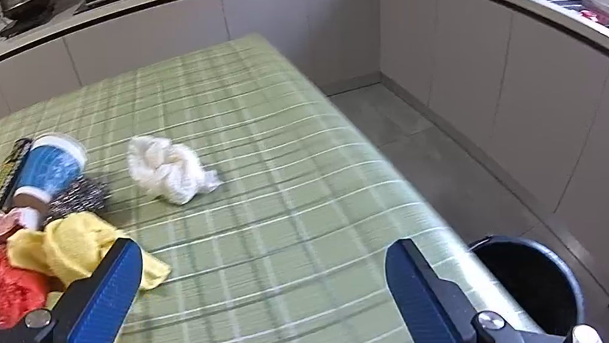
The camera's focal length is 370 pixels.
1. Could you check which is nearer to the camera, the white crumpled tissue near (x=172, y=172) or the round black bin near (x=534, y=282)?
white crumpled tissue
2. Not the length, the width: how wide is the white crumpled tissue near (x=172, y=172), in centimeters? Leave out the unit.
5.8
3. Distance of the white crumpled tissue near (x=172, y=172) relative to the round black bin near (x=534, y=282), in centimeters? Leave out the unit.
55.5
